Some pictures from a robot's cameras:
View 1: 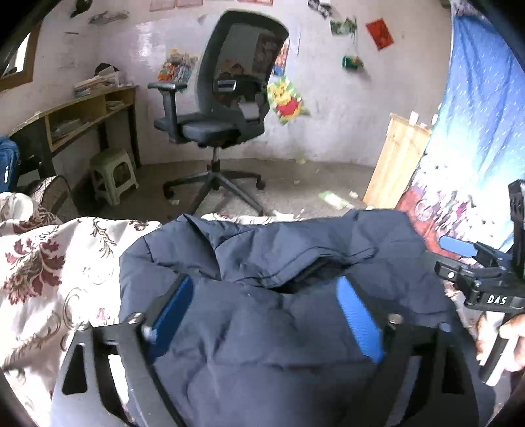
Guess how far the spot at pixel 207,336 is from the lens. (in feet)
~0.6 feet
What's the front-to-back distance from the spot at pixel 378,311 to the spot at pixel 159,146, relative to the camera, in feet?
~4.3 feet
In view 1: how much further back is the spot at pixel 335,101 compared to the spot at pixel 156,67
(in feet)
~1.7 feet
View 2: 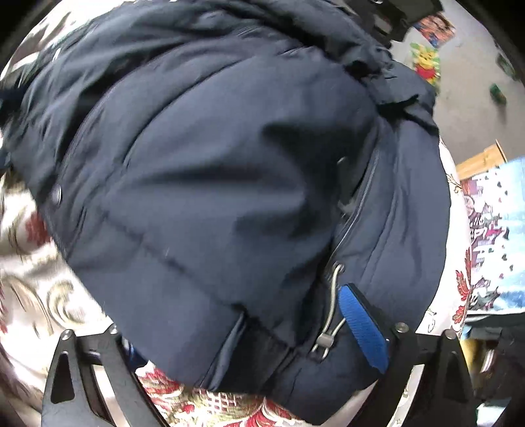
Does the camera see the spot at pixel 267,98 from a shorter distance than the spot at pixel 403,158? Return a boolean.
true
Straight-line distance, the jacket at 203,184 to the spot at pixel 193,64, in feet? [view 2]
~0.3 feet
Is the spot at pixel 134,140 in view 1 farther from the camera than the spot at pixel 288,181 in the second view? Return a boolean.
true
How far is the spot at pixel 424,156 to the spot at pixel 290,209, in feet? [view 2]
~0.5 feet
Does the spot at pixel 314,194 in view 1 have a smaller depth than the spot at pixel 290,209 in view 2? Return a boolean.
false
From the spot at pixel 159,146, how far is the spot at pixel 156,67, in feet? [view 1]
~2.2 feet
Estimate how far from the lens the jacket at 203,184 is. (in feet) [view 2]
~0.3 feet
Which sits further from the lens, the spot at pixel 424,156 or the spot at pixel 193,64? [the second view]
the spot at pixel 424,156
